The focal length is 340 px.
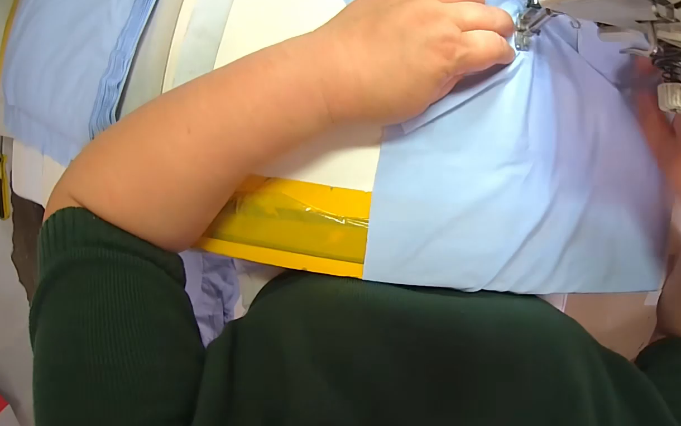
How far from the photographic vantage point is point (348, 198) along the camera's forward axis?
240 mm

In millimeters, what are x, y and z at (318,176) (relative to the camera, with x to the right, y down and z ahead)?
(-16, -25, 242)

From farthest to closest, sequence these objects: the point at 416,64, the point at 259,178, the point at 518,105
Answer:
the point at 259,178 → the point at 518,105 → the point at 416,64

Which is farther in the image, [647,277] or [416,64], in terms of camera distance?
[647,277]

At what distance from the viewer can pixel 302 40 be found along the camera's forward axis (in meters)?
0.17

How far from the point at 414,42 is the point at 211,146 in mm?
121

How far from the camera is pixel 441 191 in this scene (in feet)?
0.75

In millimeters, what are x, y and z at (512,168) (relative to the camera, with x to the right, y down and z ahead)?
(121, -30, 220)

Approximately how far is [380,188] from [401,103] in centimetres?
7.2

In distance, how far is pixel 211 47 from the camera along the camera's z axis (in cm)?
23.5

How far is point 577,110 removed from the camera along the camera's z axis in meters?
0.20

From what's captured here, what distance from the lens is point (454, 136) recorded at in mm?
223

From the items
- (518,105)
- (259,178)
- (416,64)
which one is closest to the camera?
(416,64)

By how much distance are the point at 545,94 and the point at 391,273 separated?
6.87 inches

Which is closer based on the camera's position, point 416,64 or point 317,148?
point 416,64

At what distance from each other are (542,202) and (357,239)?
0.14 m

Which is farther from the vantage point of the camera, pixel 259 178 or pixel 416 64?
pixel 259 178

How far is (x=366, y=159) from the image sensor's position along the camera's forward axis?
9.27 inches

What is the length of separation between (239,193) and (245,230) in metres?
0.03

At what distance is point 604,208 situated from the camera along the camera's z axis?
0.695ft

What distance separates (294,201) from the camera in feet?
0.81

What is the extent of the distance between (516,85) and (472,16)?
6.9 centimetres

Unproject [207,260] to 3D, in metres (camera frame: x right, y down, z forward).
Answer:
(-0.223, 0.081, 0.539)
